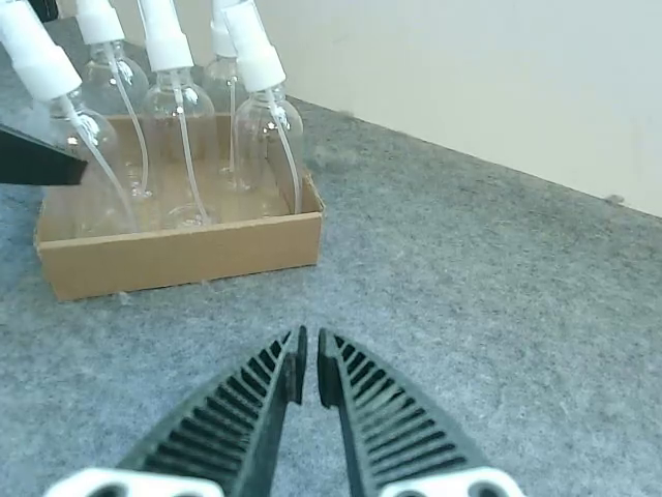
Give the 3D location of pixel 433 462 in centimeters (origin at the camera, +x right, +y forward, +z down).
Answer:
(1.6, 8.2, 3.8)

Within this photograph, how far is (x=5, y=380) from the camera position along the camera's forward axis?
0.22 meters

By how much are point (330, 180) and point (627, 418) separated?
266 millimetres

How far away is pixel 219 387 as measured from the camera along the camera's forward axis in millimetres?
100

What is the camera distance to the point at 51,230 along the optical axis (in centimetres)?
26.9

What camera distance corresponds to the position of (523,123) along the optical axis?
1.336 feet

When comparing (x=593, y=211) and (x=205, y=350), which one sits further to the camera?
(x=593, y=211)

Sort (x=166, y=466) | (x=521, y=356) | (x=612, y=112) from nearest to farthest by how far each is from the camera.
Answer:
(x=166, y=466)
(x=521, y=356)
(x=612, y=112)

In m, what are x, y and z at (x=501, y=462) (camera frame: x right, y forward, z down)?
(0.073, 0.219, 0.100)

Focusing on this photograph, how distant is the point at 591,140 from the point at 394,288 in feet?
0.73

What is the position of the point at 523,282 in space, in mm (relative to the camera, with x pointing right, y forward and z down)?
(123, 321, 23)

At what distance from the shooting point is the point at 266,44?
0.24 m

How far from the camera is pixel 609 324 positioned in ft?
0.98

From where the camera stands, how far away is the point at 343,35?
0.45 meters

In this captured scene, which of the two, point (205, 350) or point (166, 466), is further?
point (205, 350)

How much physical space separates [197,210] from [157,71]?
4.25 inches

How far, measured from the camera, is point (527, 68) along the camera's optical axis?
0.38 m

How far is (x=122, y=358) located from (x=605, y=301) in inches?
11.72

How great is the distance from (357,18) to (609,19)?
0.21 meters

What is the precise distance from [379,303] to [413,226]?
9.2 centimetres

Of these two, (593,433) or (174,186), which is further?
(174,186)

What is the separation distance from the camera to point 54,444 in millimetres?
201

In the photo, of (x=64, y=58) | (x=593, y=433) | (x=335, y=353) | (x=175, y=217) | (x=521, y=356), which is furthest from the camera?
(x=175, y=217)
